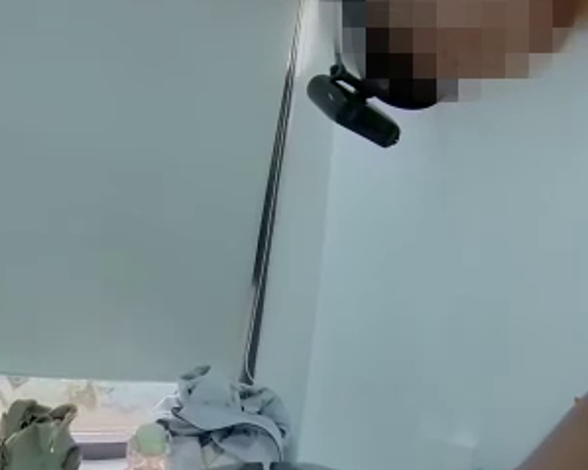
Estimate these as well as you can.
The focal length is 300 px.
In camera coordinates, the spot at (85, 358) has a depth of 572 millimeters.
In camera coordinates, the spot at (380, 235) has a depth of 1101 millimeters.
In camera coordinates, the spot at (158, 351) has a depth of 708 millimeters.
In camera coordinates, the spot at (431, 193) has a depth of 1563 millimeters.
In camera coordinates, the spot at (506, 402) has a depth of 1146 millimeters.
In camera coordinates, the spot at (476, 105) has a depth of 1792 millimeters.
